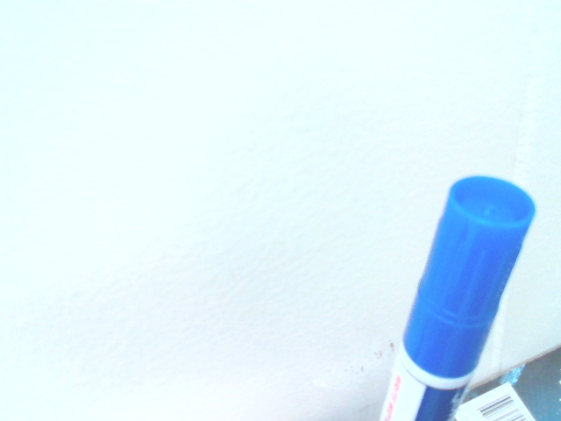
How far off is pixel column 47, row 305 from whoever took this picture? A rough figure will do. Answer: Roughly 16 cm
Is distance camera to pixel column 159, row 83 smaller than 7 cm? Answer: No
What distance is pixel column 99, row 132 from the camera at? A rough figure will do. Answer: Roughly 14 cm
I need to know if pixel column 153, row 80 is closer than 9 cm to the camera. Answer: No
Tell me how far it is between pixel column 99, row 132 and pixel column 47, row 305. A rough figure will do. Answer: Roughly 6 cm
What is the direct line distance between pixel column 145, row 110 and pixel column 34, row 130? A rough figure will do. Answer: Roughly 3 cm
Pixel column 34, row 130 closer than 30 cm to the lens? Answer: Yes
